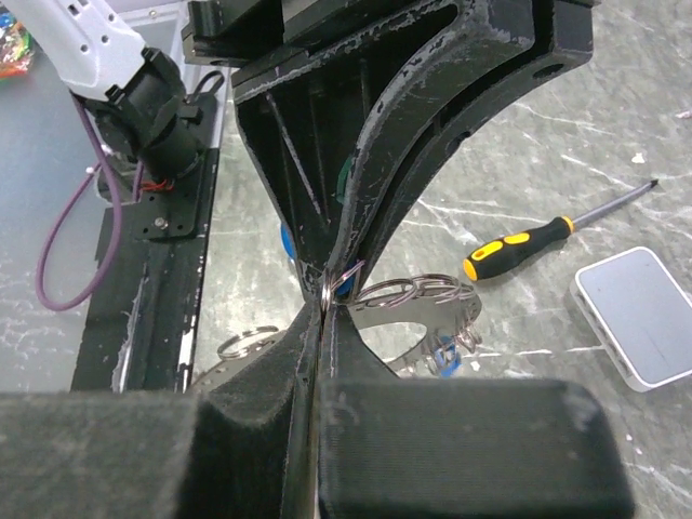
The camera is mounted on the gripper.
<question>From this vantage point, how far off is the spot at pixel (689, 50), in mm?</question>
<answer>The depth is 491 millimeters.</answer>
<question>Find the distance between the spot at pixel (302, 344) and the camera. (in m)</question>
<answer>0.107 meters.</answer>
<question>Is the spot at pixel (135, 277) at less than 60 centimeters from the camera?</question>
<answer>yes</answer>
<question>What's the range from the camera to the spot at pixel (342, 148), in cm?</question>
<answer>Roughly 14.7 centimeters from the viewpoint.</answer>
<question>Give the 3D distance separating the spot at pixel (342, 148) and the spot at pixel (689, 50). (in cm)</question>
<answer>It's about 53.5 centimeters.</answer>
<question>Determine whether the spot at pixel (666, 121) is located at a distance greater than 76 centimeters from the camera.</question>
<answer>no</answer>
